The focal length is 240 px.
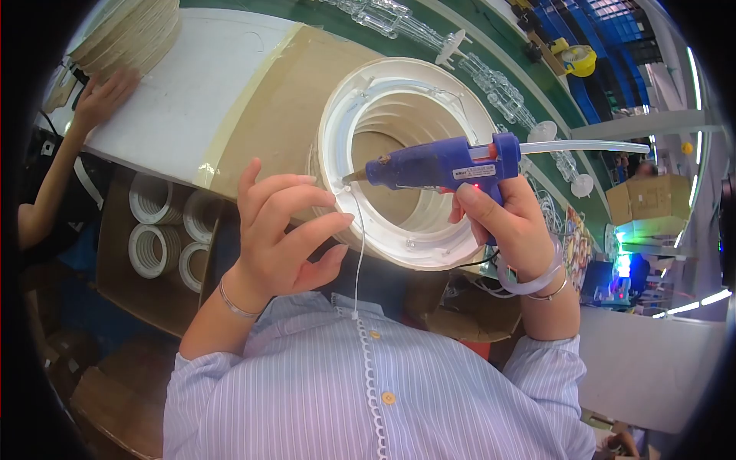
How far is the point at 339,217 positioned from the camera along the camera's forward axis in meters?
0.161

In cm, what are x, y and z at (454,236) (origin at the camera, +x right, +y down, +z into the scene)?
(8.2, 0.4, 24.7)

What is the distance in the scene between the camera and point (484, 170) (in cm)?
14.1

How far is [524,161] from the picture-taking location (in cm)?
44.9

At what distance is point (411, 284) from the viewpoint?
58.5 cm

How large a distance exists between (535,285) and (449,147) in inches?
5.35

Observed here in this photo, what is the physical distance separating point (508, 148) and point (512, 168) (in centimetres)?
1.5

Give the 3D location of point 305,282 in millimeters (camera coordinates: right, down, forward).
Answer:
(-57, 40, 177)

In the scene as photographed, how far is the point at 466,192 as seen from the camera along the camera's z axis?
0.487 ft

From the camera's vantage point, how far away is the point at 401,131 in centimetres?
33.0

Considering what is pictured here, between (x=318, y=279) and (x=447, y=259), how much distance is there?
129 mm

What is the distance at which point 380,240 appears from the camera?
21.9cm

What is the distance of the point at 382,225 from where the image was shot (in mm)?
220

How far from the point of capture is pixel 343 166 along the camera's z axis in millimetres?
200

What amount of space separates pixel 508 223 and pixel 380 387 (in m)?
0.171

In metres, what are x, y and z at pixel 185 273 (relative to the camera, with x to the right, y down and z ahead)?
(-0.812, 0.176, 0.739)
